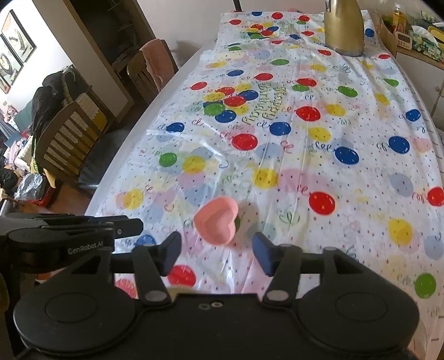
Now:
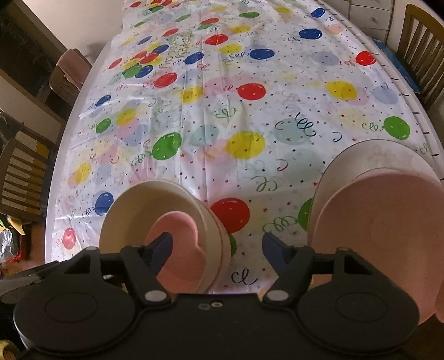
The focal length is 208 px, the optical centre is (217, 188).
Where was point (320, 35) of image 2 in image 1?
[407, 150]
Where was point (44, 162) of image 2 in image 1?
[96, 134]
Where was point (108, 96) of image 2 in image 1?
[182, 125]
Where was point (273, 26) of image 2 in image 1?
[367, 120]
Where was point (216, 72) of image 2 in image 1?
[297, 162]
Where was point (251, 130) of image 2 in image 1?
[305, 248]
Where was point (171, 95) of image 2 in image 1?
[245, 166]
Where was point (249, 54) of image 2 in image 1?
[334, 150]
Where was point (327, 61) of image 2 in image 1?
[402, 189]
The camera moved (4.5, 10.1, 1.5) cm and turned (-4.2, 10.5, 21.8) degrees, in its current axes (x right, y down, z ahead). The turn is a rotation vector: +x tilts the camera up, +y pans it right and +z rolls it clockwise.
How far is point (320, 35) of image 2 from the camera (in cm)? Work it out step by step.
In image 1: (407, 150)
Lens distortion: too large to triangulate
Estimated depth ≈ 30.2 cm
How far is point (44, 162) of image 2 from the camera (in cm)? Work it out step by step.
In image 1: (96, 134)
Lens distortion: too large to triangulate
Estimated depth ≈ 98.8 cm
